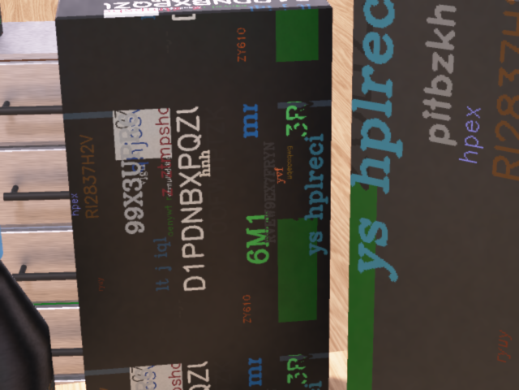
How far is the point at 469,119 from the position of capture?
0.314 m

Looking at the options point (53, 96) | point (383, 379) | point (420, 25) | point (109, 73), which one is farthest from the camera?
point (53, 96)

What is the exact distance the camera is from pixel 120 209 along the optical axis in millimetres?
418

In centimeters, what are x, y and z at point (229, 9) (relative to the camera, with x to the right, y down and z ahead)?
(-1.0, -6.4, 39.6)

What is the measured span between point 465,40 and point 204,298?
171 mm

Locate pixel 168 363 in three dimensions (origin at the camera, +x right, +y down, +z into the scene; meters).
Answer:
(-0.036, 0.065, 0.445)

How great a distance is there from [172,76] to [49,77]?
1063 millimetres

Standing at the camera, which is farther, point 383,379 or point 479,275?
point 383,379

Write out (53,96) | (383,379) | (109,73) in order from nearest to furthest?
(383,379), (109,73), (53,96)

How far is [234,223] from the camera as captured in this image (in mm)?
426

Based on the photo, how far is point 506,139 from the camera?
1.015ft

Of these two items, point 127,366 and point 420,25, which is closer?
point 420,25

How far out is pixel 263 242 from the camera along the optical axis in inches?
16.94

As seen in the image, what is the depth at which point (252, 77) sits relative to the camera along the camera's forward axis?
15.96 inches

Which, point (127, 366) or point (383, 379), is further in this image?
point (127, 366)

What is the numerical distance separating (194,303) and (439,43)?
0.167 meters

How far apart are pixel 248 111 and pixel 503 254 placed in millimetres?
123

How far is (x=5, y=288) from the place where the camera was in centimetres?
32.9

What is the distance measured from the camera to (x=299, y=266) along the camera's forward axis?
0.436 m

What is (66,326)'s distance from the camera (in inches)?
61.72

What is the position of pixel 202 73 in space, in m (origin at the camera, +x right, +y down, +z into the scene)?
(-0.020, -0.043, 0.403)

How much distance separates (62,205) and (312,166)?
1.114 meters

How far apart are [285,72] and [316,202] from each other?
0.171ft
